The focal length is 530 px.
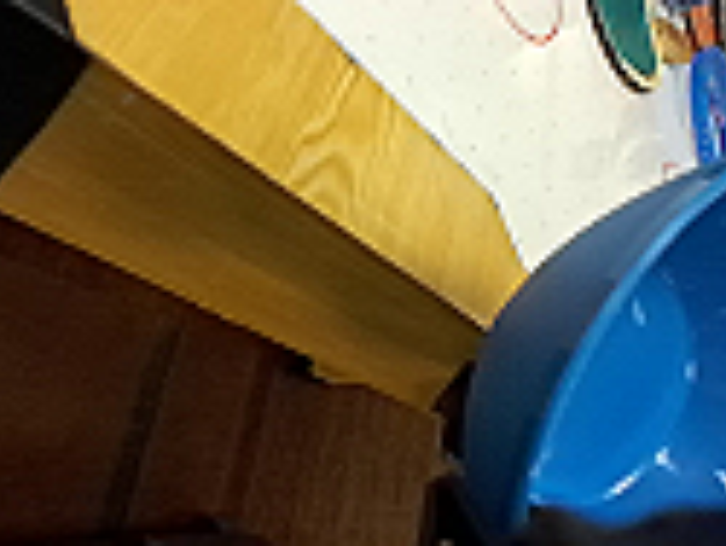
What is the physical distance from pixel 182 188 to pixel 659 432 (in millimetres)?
171

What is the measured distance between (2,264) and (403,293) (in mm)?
801

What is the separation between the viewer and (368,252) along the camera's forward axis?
0.168 metres

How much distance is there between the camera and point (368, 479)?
1207 millimetres

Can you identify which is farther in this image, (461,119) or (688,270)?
(461,119)

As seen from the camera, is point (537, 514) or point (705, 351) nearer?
point (537, 514)

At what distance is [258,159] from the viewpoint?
0.455 ft

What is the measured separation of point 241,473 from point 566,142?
0.879 meters

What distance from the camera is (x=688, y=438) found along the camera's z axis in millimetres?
173

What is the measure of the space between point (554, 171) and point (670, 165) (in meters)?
0.242

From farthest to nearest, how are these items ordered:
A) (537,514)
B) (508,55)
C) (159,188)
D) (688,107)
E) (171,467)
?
1. (171,467)
2. (688,107)
3. (508,55)
4. (159,188)
5. (537,514)

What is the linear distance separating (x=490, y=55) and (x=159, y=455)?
0.851 metres

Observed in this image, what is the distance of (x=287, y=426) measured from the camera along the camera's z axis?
1.083 metres

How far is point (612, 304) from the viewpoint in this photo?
8.9cm

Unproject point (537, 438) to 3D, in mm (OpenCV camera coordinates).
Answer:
(30, 29, 91)

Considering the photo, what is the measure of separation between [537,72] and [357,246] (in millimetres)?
245

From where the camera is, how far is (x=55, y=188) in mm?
156

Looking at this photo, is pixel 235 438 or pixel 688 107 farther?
pixel 235 438

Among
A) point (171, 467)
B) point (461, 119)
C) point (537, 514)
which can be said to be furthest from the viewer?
point (171, 467)

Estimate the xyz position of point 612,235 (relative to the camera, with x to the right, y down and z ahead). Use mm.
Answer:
(50, -8, 103)

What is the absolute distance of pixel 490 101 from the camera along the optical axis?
29.4 cm

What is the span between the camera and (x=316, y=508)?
1.106 m

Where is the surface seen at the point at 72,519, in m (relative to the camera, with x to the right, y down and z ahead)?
(-0.434, 0.370, 0.801)
